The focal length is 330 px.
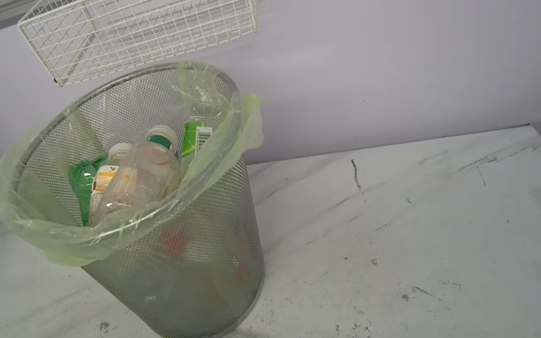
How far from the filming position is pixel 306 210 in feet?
1.905

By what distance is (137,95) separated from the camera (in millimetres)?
425

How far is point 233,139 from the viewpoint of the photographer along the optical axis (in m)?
0.284

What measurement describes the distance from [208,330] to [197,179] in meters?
0.257

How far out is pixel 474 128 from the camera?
2.197 ft

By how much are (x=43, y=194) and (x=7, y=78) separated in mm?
379

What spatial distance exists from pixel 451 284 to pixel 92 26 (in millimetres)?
606

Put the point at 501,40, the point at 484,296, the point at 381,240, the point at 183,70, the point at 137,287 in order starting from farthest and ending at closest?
the point at 501,40, the point at 381,240, the point at 484,296, the point at 183,70, the point at 137,287

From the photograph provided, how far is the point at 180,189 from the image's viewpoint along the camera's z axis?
0.816 feet

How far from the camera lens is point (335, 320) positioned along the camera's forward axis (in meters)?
0.453

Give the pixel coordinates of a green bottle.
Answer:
(84, 177)

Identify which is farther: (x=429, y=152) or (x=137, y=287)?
(x=429, y=152)

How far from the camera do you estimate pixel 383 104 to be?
0.627 metres

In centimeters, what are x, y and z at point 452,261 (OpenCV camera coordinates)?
(23.2, 11.6, 49.2)

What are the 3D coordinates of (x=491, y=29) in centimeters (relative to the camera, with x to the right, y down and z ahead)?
(30.6, -18.7, 55.1)

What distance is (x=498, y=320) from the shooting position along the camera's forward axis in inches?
17.22

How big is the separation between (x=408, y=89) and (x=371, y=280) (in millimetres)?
308

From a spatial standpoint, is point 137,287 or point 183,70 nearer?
point 137,287
